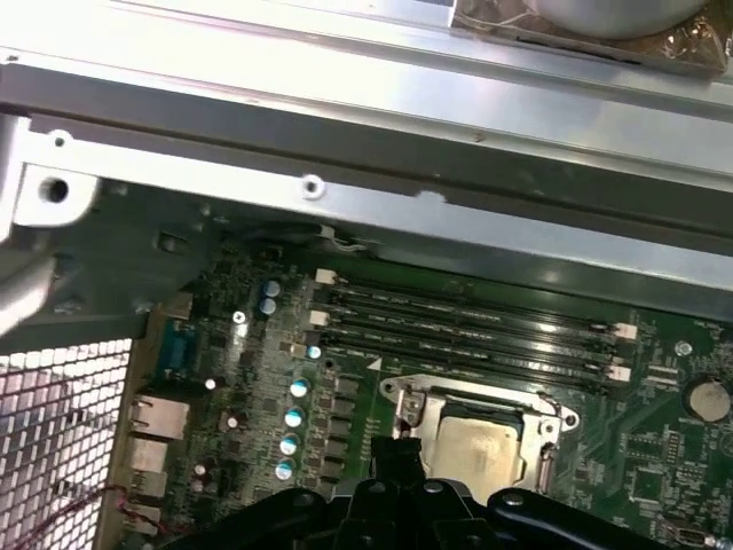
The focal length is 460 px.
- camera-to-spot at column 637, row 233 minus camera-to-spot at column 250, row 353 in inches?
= -5.8
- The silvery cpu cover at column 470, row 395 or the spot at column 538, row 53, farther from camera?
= spot at column 538, row 53
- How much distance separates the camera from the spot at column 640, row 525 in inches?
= 9.0
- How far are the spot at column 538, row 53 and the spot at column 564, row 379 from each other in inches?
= 7.4
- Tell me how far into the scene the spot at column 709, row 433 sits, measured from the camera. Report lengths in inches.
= 9.1
